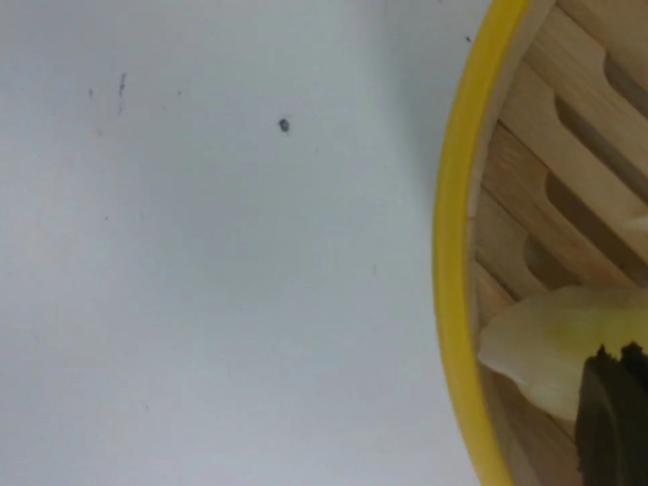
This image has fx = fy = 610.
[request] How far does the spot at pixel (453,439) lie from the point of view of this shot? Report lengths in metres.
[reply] Close to 0.179 metres.
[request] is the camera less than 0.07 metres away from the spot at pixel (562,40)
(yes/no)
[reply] No.
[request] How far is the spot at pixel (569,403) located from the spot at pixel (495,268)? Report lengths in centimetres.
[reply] 3.6 centimetres
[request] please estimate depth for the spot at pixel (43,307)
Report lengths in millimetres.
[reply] 232 millimetres or so.
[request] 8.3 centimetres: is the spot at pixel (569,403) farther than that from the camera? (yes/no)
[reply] Yes.
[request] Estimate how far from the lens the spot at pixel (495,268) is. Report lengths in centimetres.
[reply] I'd estimate 14.8 centimetres.
